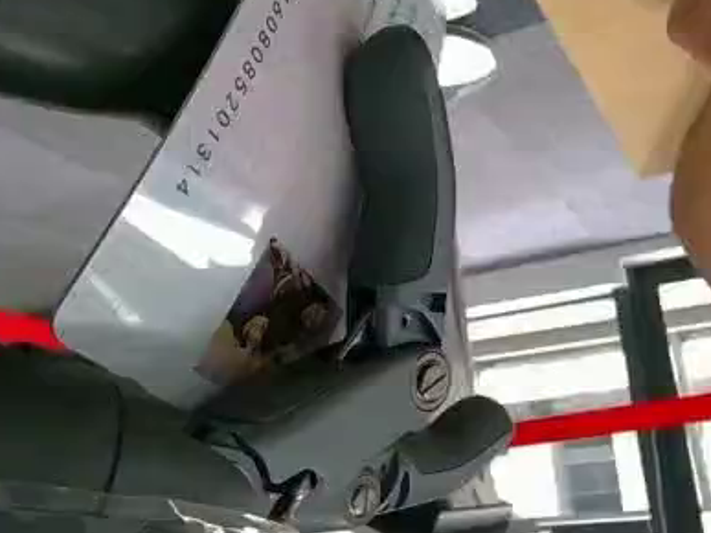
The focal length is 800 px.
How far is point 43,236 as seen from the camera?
2.78m

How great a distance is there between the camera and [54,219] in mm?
2647

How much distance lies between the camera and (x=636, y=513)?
3.02 metres

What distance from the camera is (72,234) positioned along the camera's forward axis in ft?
9.07

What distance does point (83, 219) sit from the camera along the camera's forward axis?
8.719 ft
